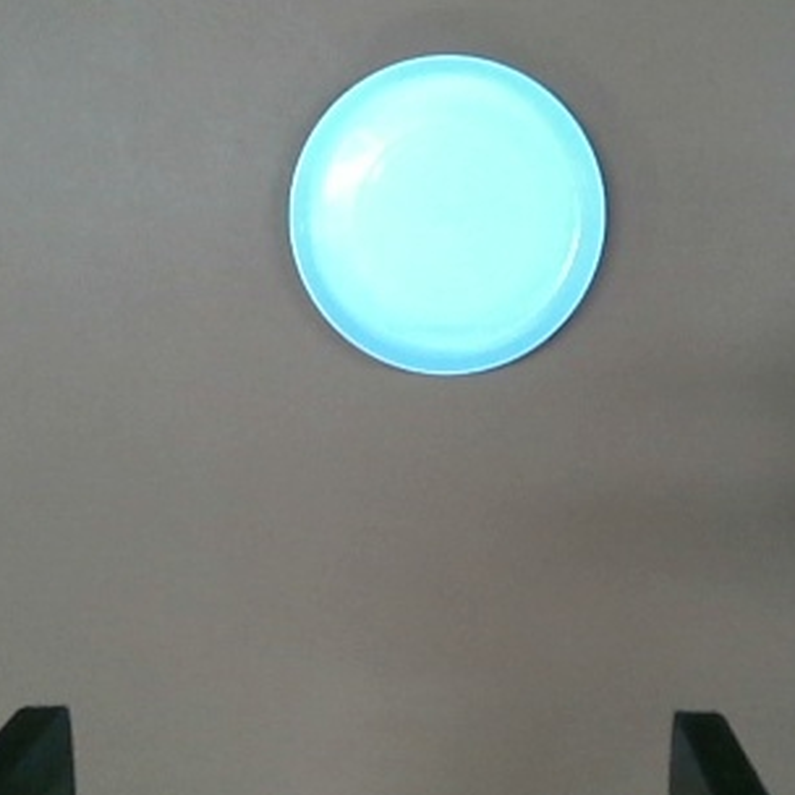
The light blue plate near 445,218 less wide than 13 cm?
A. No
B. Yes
A
